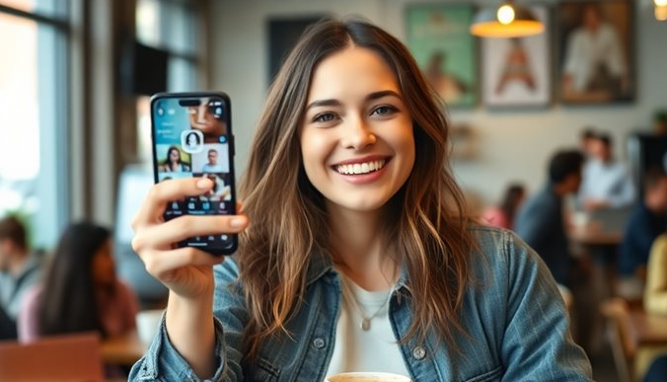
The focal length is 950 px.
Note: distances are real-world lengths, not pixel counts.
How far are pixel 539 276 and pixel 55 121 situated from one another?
658 cm

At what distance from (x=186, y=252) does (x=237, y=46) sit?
9957 mm

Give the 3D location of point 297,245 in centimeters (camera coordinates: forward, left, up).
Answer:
(156, 6, -9)

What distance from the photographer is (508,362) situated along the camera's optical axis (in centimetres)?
149

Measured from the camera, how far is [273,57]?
10.9 metres

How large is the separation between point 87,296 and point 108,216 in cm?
380

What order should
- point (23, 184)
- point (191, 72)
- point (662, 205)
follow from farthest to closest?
point (191, 72)
point (23, 184)
point (662, 205)

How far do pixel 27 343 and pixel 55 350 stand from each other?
3.7 inches

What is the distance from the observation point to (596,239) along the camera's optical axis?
774 cm

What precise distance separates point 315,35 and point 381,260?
397mm

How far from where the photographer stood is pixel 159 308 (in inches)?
205

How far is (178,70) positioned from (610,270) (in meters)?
5.04

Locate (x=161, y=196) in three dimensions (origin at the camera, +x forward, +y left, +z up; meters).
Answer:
(1.23, 0.22, -0.01)

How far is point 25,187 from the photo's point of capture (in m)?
7.08

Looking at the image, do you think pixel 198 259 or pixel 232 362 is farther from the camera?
pixel 232 362

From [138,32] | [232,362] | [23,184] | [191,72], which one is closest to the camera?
[232,362]

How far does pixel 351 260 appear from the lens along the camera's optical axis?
163cm

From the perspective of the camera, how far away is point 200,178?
1.26m

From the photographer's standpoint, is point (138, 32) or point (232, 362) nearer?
point (232, 362)

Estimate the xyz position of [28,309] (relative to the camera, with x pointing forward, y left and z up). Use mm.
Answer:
(3976, 1268, -491)

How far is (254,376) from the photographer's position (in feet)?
4.90

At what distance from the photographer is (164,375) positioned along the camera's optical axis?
1.33m

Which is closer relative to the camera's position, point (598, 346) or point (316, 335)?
point (316, 335)
